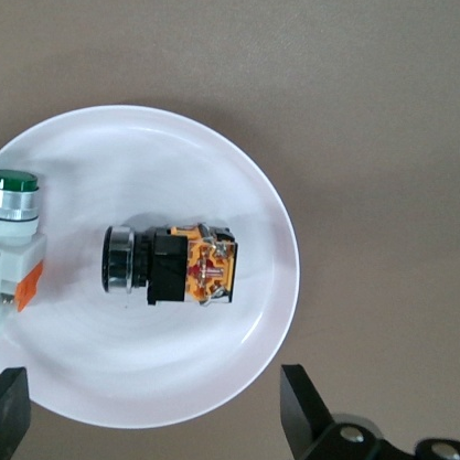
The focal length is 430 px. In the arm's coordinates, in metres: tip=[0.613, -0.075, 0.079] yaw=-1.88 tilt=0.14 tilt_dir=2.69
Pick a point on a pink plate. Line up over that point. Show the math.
Pink plate: pixel (158, 162)
Where the gripper would land: (162, 306)
Offset right in the picture ≈ -0.003 m
Offset up in the picture ≈ 0.071 m
Picture right, in the arm's axes = (cos(yaw), sin(yaw)) = (cos(-1.88), sin(-1.88)) = (-0.304, -0.953)
Picture up, in the arm's axes = (-sin(yaw), cos(yaw)) = (0.953, -0.304)
Move = offset right · picture right + offset up · picture up = -0.003 · (-0.304, -0.953) + 0.071 · (0.953, -0.304) = (0.069, -0.019) m
Goal = tip + move = (0.613, -0.075) + (0.069, -0.019) = (0.682, -0.094) m
Length of the move = √(0.069² + (-0.019)²) = 0.072 m
Lined up before moving (within 0.02 m)? 0.072 ≥ 0.02, so no
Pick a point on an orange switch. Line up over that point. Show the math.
Orange switch: pixel (170, 265)
Where the gripper would land: (162, 306)
Offset right in the picture ≈ 0.003 m
Offset up in the picture ≈ 0.022 m
Picture right, in the arm's axes = (cos(yaw), sin(yaw)) = (cos(-1.88), sin(-1.88)) = (-0.304, -0.953)
Picture up, in the arm's axes = (-sin(yaw), cos(yaw)) = (0.953, -0.304)
Move = offset right · picture right + offset up · picture up = 0.003 · (-0.304, -0.953) + 0.022 · (0.953, -0.304) = (0.020, -0.010) m
Goal = tip + move = (0.613, -0.075) + (0.020, -0.010) = (0.633, -0.085) m
Length of the move = √(0.020² + (-0.010)²) = 0.022 m
Lined up before moving (within 0.02 m)? 0.022 ≥ 0.02, so no
